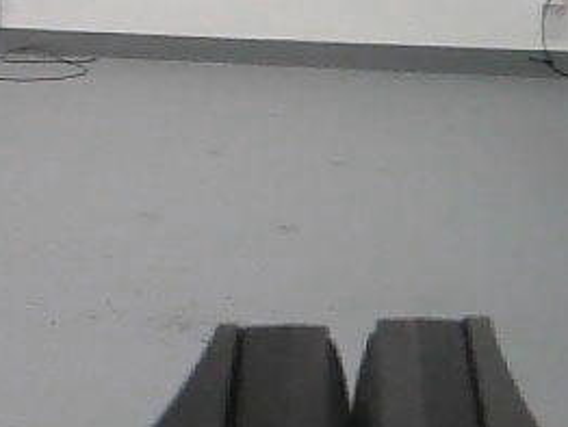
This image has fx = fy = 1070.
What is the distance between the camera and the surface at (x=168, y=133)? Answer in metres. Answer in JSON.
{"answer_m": 3.230}
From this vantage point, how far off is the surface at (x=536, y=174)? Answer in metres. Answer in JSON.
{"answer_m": 2.808}
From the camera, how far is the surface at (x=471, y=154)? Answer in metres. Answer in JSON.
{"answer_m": 2.968}
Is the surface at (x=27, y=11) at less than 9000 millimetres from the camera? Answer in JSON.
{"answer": true}
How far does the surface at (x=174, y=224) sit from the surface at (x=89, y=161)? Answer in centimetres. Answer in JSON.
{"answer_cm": 54.4}
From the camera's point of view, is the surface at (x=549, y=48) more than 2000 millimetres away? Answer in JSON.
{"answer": true}
